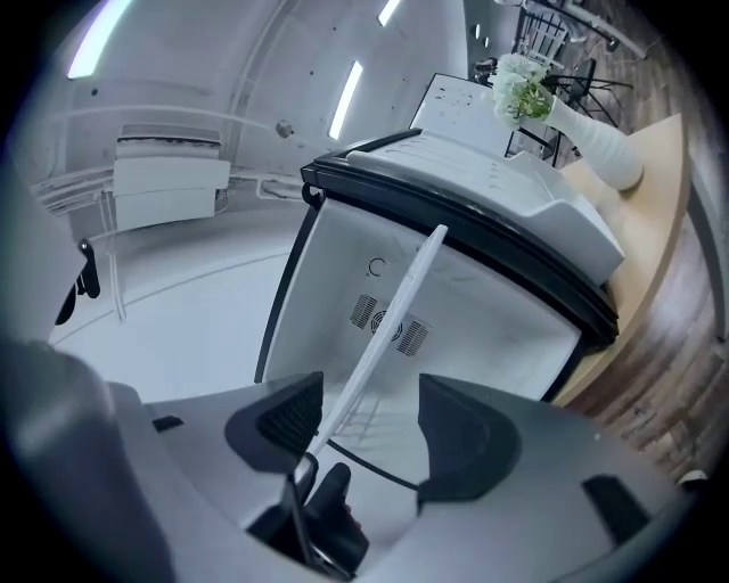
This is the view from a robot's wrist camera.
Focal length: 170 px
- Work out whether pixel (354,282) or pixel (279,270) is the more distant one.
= pixel (279,270)
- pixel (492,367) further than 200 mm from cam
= Yep
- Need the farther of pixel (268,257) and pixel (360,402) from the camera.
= pixel (268,257)
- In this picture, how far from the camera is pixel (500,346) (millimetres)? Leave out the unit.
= 287
